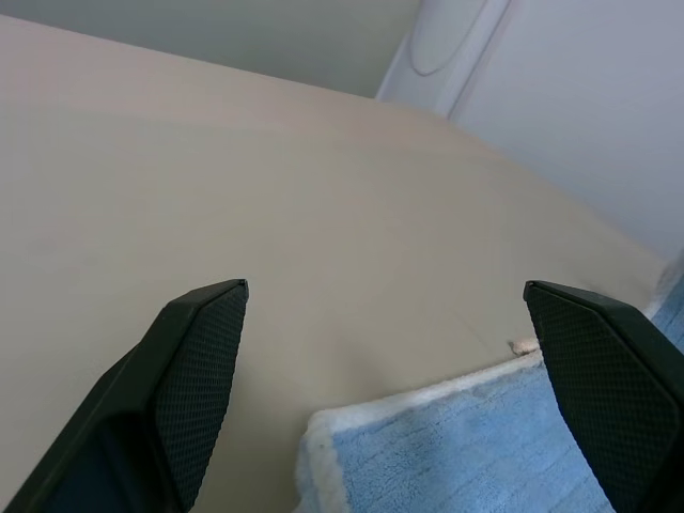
the spot at (596, 339) observed depth ... 0.074 m
camera-to-spot at (301, 426) distance ... 0.158 m
distance the spot at (476, 407) to the spot at (591, 404) ... 0.123 m
the spot at (74, 423) observed depth ... 0.057 m
camera depth of the spot at (591, 404) ... 0.076 m
the spot at (476, 407) depth ... 0.190 m
the spot at (454, 338) z-depth ... 0.239 m
point-to-point distance the spot at (454, 338)–the spot at (596, 339) ... 0.169 m
